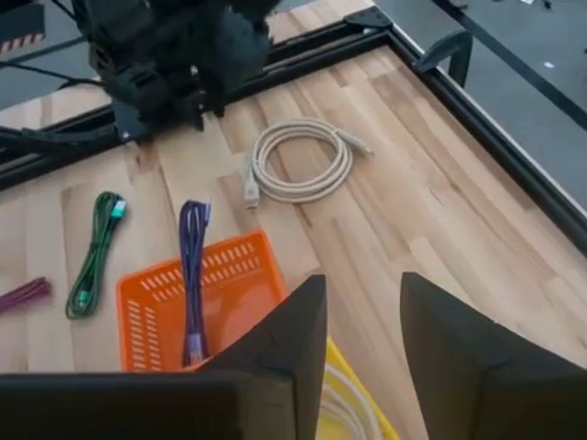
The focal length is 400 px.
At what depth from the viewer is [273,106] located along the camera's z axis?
0.59 m

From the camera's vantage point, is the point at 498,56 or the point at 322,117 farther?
the point at 498,56

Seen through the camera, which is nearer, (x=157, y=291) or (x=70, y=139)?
(x=157, y=291)

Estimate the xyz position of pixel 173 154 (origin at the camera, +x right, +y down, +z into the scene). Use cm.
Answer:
(-16.6, -9.1, 56.9)

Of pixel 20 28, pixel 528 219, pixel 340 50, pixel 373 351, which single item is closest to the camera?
pixel 373 351

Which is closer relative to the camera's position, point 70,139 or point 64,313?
point 64,313

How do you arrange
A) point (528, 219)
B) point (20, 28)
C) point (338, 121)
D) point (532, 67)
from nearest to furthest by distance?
point (528, 219), point (338, 121), point (532, 67), point (20, 28)

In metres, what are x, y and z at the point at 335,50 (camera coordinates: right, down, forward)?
(0.067, -0.264, 0.615)

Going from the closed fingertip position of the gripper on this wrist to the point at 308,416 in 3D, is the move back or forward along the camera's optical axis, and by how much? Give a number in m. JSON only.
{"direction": "back", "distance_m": 0.038}

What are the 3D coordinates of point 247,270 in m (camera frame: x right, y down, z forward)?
(-0.049, 0.055, 0.438)

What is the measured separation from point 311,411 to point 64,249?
518 mm

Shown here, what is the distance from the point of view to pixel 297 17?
0.70 m

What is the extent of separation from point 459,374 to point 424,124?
505 mm

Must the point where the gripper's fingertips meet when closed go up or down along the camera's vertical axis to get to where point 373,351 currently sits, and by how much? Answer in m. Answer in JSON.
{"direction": "down", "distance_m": 0.108}

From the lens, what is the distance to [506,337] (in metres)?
0.07

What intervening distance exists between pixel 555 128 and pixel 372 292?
1.54 meters

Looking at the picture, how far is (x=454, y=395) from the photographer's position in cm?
6.9

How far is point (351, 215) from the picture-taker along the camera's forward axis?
1.524 feet

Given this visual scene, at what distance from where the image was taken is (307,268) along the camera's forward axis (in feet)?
1.44

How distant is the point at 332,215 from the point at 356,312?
0.12 m

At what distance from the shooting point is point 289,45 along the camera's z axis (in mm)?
630

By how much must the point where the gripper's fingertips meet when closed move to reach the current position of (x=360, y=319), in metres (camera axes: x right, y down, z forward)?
(0.048, 0.081, 0.288)

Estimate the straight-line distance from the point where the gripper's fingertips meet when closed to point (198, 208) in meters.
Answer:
0.31

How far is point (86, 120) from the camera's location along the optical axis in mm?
609

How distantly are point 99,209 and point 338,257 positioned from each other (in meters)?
0.31

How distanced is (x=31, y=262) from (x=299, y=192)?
1.104ft

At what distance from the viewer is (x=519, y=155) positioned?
45.3 cm
